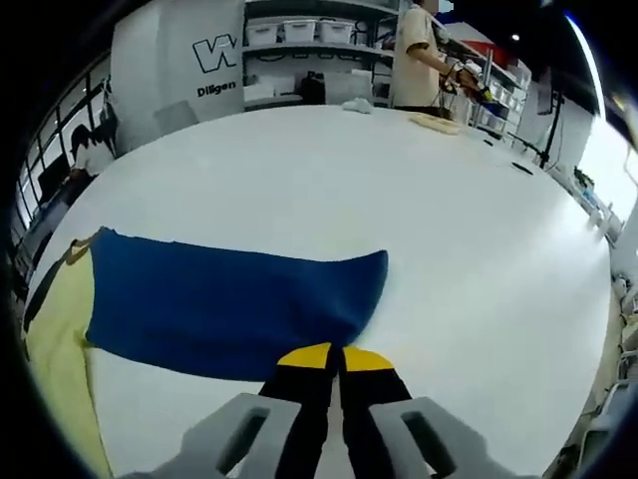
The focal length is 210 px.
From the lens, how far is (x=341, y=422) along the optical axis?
0.302 feet

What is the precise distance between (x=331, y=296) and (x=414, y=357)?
0.236 ft

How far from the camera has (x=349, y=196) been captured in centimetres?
24.6

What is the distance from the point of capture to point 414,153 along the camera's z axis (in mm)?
382

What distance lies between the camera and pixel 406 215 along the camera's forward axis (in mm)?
226

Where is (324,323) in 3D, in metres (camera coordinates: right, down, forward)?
(-0.004, 0.046, 0.128)

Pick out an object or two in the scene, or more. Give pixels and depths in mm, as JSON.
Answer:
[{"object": "blue sleeve", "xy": [224, 304], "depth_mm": 138}, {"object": "white tabletop", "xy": [329, 180], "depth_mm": 271}]

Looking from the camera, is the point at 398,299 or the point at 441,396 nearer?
the point at 441,396

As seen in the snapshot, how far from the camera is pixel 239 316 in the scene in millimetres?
132

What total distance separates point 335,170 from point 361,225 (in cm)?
12.7

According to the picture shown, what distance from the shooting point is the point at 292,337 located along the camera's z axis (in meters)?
0.12

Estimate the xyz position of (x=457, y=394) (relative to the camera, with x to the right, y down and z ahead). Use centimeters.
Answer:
(8.6, 9.8, 9.9)

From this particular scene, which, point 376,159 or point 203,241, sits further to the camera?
point 376,159

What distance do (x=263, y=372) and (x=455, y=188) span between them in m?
0.35

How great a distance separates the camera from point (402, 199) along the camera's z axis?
0.25 metres

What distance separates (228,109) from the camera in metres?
1.78

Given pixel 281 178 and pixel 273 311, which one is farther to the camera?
pixel 281 178

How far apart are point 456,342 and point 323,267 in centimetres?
12.0
